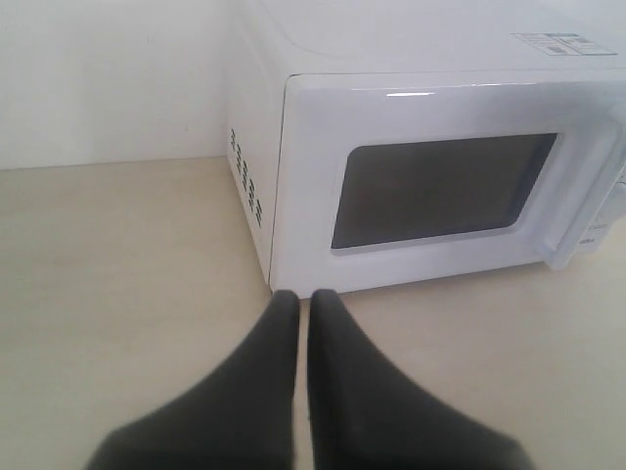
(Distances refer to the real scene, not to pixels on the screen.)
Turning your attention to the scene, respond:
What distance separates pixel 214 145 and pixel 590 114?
0.479 meters

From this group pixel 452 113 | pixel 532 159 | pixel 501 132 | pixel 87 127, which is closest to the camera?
pixel 452 113

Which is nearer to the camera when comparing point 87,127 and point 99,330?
point 99,330

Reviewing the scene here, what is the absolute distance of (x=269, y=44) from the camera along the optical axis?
1.410 ft

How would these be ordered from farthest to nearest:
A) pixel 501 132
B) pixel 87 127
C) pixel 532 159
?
pixel 87 127, pixel 532 159, pixel 501 132

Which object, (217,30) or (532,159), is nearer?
(532,159)

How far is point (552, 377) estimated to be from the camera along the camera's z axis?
1.595 feet

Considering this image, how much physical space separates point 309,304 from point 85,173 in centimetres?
64.5

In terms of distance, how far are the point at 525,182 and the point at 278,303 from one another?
0.472 m

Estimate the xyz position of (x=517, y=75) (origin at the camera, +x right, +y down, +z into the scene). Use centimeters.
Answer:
(18.3, -12.2, 43.0)

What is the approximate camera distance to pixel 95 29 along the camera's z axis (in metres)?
0.568

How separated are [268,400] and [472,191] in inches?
18.23

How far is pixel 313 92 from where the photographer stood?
366 millimetres

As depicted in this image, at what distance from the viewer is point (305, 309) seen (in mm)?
106

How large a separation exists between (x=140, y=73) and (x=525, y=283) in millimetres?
546

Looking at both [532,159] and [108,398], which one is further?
[532,159]

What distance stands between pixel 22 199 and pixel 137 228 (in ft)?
0.511

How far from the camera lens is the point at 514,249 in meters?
0.577

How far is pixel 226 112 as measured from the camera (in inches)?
26.91

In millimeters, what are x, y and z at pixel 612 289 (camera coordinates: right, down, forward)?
(372, 94, 600)

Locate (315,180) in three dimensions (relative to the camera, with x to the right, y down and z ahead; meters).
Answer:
(0.004, -0.028, 0.416)

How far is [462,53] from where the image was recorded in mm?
457

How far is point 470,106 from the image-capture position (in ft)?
1.362
